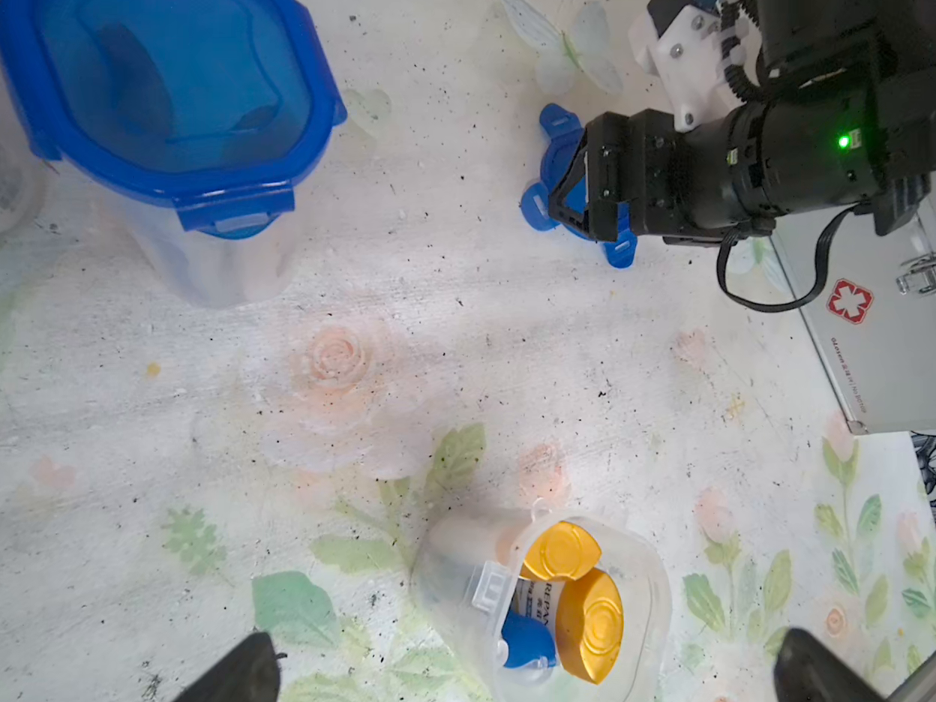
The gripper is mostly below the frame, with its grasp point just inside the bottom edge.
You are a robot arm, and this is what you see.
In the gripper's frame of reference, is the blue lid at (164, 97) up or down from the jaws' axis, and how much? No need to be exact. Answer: The up/down offset of the blue lid at (164, 97) from the tool axis, in the gripper's own frame, is 9 cm up.
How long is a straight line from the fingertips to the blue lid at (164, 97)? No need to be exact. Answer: The distance from the fingertips to the blue lid at (164, 97) is 18 cm.
